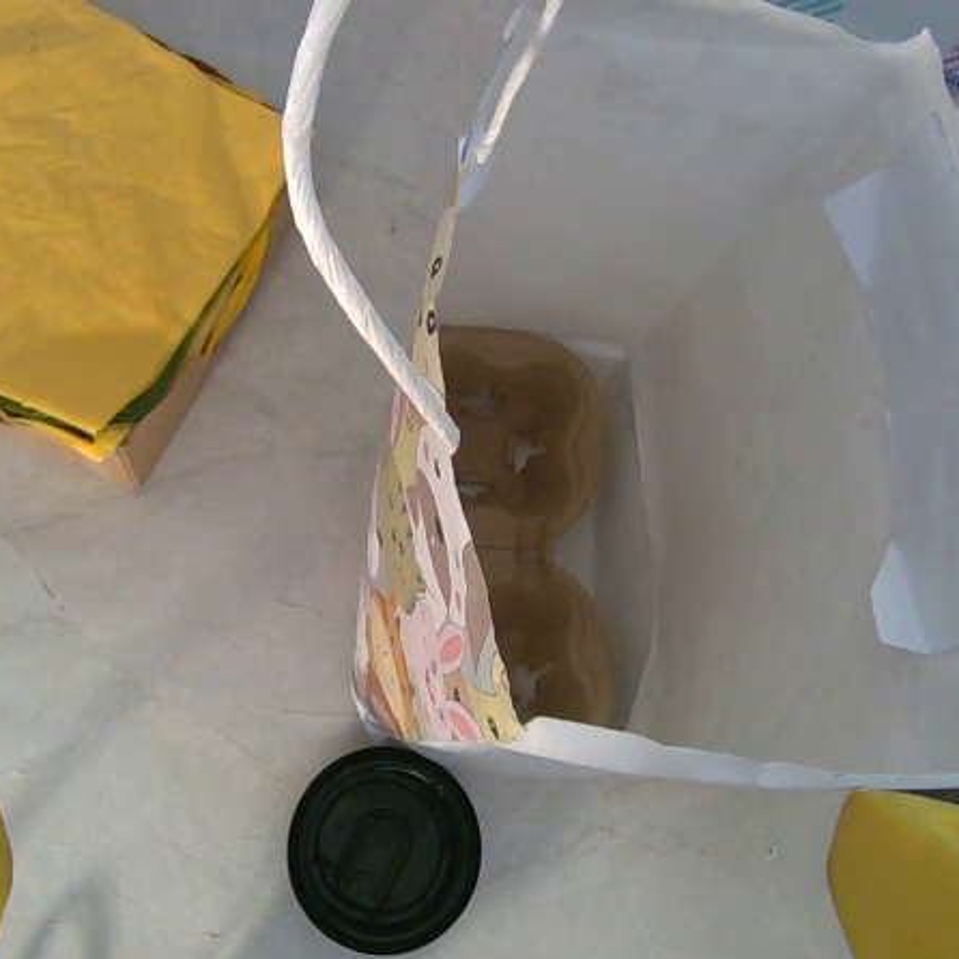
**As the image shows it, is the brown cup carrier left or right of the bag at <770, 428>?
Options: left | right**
left

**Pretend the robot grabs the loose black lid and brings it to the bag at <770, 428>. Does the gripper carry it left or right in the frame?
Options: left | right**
right

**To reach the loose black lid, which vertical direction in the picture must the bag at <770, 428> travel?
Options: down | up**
down

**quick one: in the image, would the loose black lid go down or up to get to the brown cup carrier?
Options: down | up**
up

